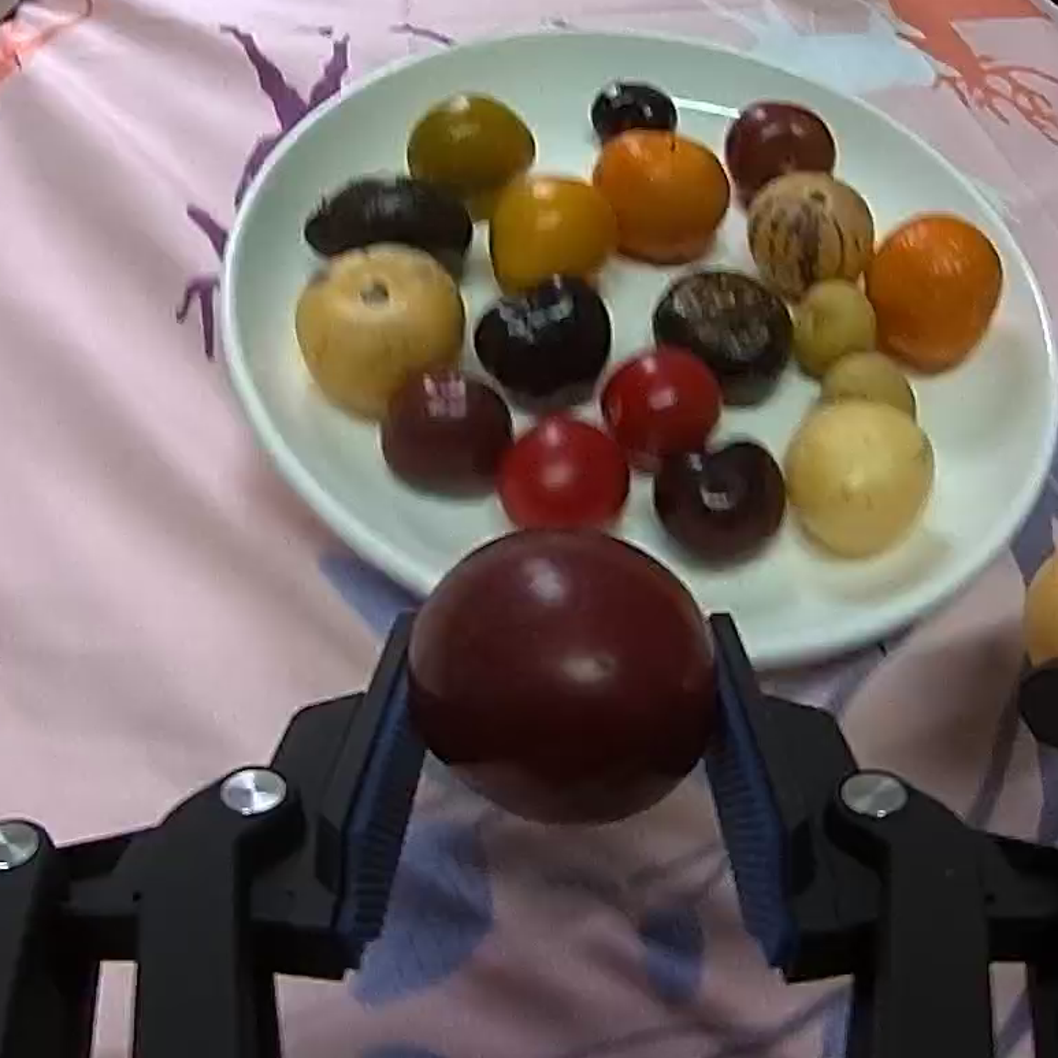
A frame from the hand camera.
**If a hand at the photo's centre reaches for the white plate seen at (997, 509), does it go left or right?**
right

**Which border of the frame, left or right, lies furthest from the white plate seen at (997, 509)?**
left

